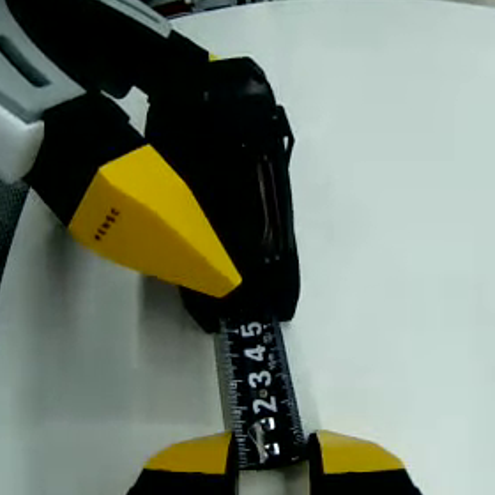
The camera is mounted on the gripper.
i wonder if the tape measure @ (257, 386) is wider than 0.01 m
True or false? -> true
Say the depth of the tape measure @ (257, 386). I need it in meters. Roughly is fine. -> 0.12 m
